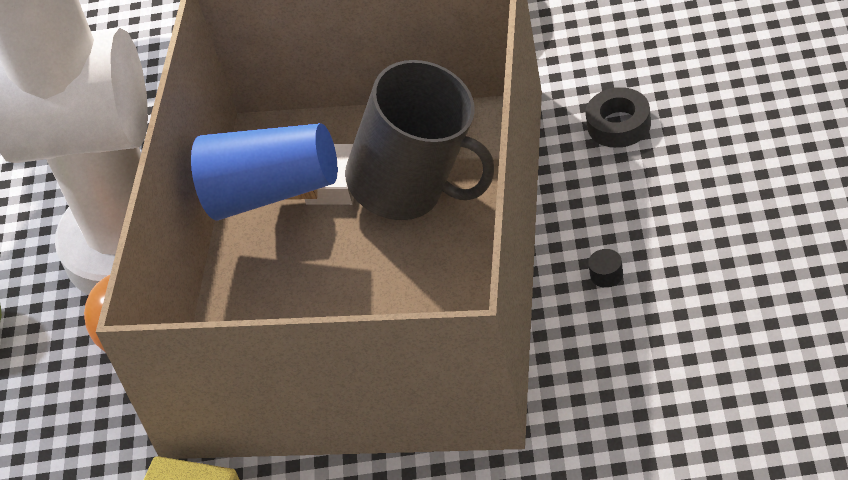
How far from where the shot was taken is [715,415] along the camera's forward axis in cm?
132.7

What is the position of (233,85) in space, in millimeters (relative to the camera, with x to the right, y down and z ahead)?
(-181, -146, 1613)

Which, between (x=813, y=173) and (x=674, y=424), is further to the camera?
(x=813, y=173)

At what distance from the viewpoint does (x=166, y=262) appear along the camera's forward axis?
1.413 meters

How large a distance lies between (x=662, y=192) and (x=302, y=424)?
38.8cm

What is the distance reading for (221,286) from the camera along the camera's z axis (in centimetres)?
149.7

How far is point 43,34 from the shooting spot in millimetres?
1316

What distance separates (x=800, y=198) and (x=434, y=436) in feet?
1.271

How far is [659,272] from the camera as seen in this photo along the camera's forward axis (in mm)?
1429

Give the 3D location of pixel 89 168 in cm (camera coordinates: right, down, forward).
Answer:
(-27.9, -6.0, 141.8)

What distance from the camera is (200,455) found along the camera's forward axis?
1379 millimetres

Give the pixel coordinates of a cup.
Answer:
(261, 167)

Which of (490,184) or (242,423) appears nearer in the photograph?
(242,423)

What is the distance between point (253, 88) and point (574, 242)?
358mm

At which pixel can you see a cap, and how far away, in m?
(605,268), 1.419 m

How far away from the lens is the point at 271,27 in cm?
155.2

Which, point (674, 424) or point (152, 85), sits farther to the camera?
point (152, 85)

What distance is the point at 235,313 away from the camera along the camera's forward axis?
1.474 metres

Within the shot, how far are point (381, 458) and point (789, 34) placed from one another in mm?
575
